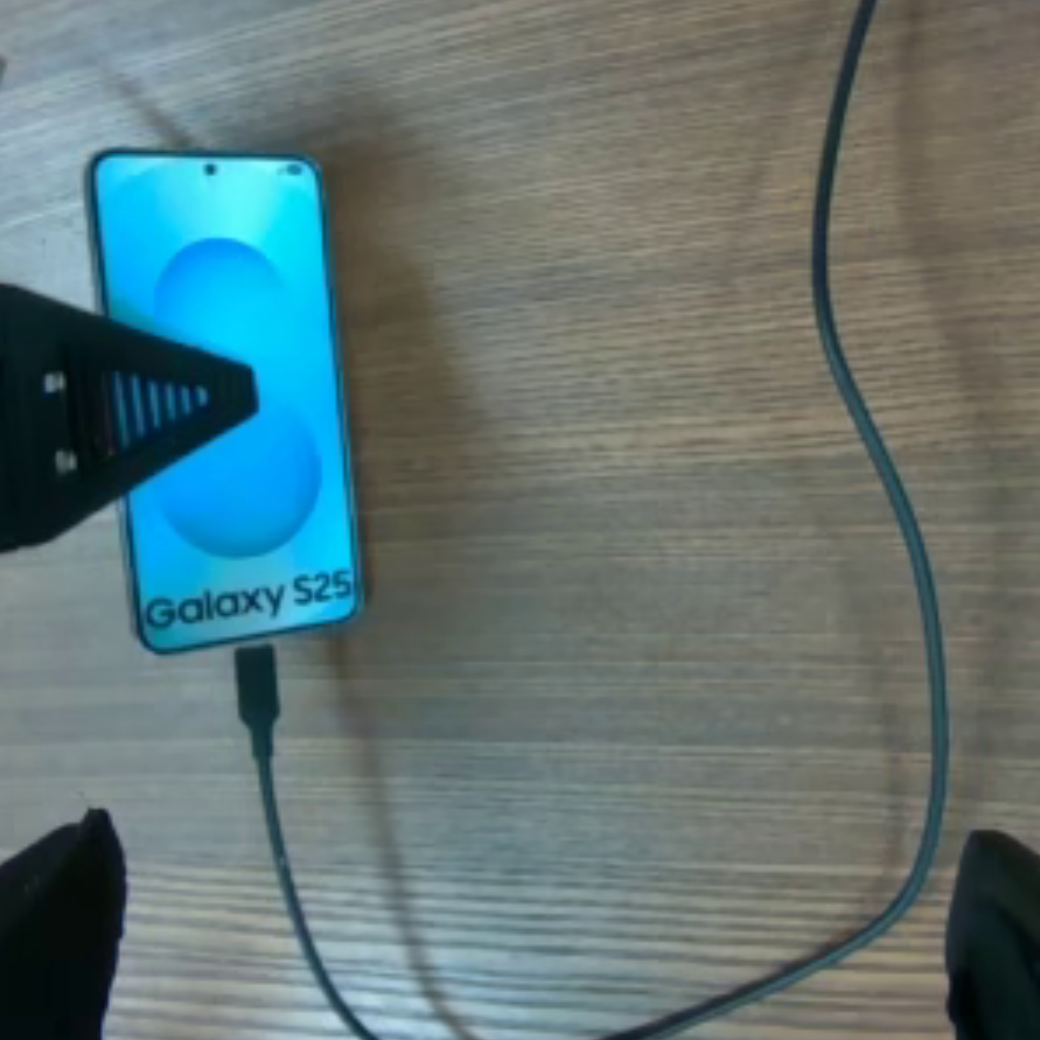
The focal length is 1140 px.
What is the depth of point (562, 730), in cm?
34.7
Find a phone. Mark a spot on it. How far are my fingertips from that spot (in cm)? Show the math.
Where the fingertips would meet: at (532, 883), depth ≈ 9.5 cm
Phone: at (208, 222), depth ≈ 33.5 cm
Forward = object depth − fingertip depth = 33.5 − 9.5 = 24.0 cm
Right of the fingertips ≈ -9.6 cm
Down from the fingertips ≈ -10.7 cm
Distance = √(forward² + right² + down²) = √(24.0² + (-9.6)² + (-10.7)²) = 28.0 cm
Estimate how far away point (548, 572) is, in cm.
34.4
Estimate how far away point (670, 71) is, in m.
0.320
